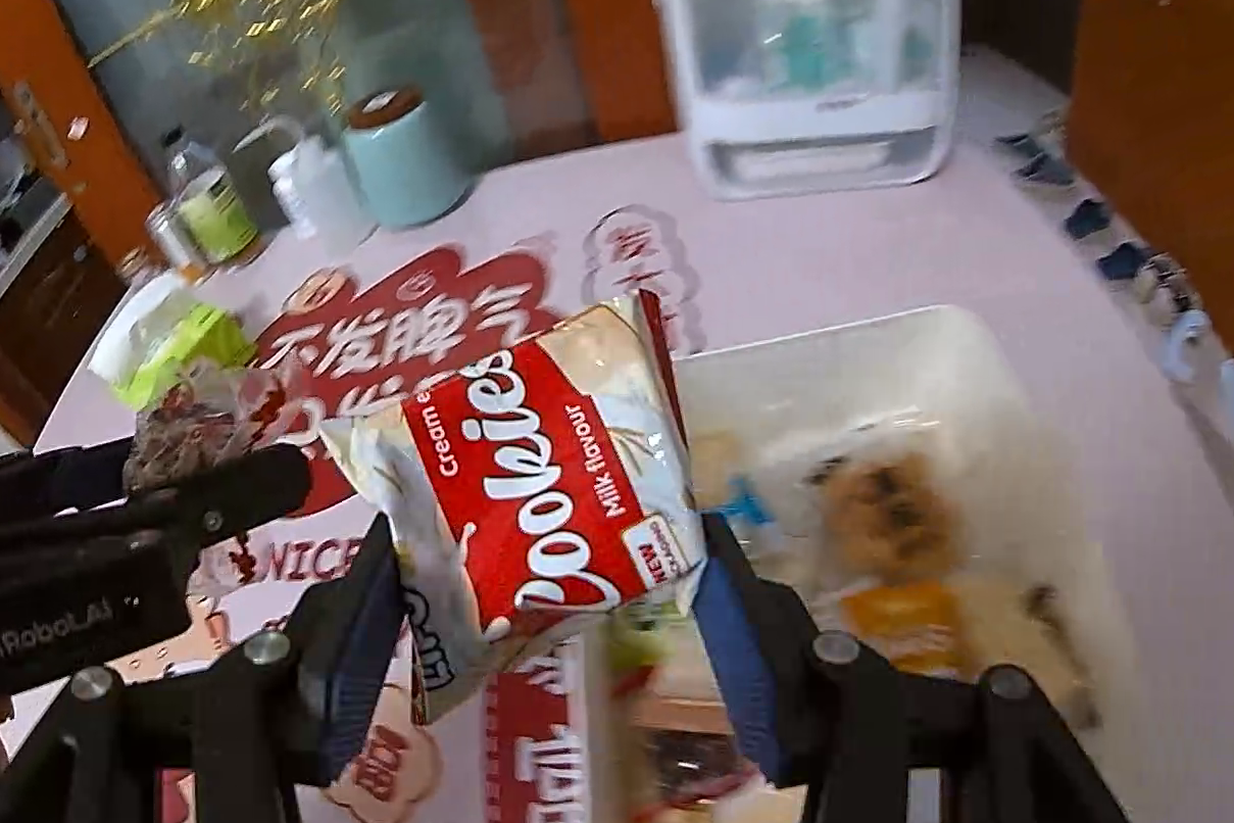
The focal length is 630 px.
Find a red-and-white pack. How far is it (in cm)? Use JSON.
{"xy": [527, 482], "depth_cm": 10.9}
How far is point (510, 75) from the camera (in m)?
0.67
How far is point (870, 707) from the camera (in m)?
0.06
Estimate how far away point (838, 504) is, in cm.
29.8
